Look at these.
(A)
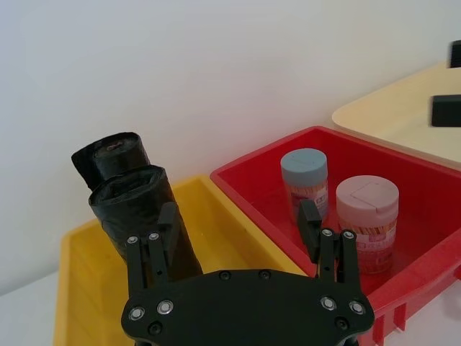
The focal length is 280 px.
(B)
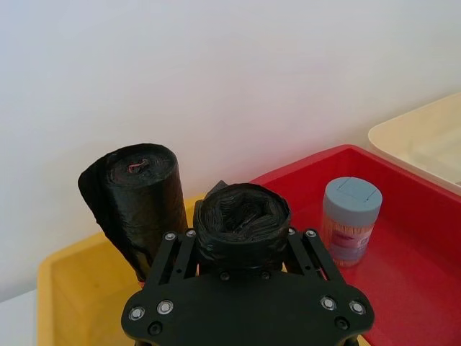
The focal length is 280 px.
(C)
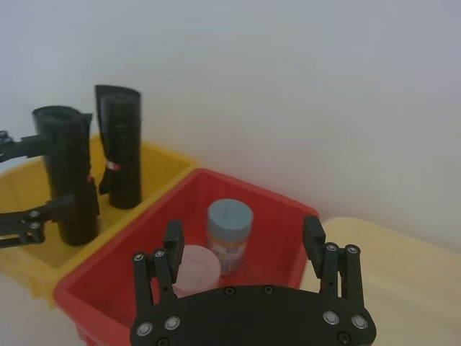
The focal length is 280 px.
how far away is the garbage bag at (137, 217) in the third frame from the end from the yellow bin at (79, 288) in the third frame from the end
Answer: around 6.5 inches
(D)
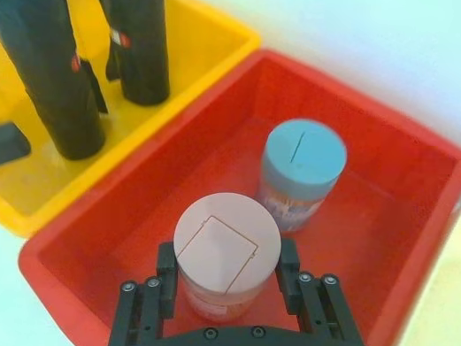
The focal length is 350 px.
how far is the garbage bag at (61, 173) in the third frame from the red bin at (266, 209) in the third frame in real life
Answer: around 9.3 inches
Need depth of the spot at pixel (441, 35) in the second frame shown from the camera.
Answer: around 17.0 inches
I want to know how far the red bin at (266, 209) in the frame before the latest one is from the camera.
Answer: around 14.5 inches
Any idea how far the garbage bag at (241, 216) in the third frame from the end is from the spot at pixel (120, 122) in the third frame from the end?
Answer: around 6.3 inches
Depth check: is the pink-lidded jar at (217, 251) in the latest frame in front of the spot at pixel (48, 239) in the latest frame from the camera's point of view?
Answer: yep
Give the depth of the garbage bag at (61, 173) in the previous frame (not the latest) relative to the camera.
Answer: around 11.1 inches
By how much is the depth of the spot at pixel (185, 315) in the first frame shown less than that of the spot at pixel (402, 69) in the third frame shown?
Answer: 7.3 inches
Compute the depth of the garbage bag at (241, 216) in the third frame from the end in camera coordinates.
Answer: around 5.8 inches
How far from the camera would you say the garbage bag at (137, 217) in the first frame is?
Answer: around 6.5 inches
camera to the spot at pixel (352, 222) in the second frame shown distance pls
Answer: around 10.1 inches
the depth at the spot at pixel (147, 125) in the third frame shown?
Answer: around 19.2 inches
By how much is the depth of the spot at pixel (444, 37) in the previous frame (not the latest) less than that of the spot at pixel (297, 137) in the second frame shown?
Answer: 4.5 inches
